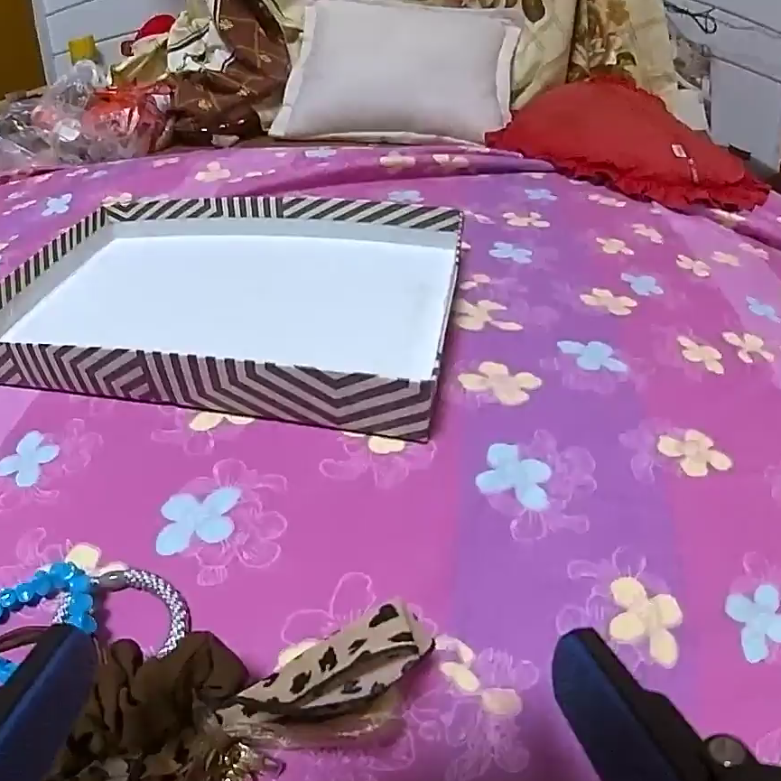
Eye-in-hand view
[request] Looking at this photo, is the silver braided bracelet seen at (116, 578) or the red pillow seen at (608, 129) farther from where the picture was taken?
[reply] the red pillow
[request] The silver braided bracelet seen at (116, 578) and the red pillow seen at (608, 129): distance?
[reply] approx. 30.2 inches
